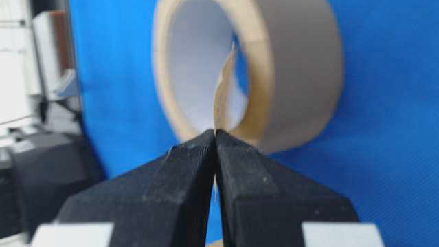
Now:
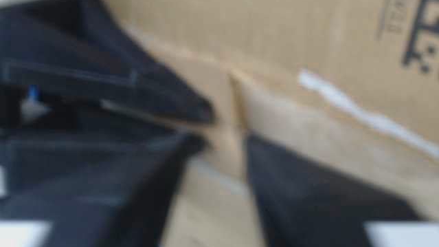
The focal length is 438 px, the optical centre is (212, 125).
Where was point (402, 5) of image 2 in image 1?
out of view
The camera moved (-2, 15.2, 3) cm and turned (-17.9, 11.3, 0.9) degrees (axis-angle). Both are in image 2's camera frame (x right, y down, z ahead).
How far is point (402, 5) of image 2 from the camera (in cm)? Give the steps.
Same point in image 1: out of view, so can't triangulate
Depth by eye: about 9.6 cm
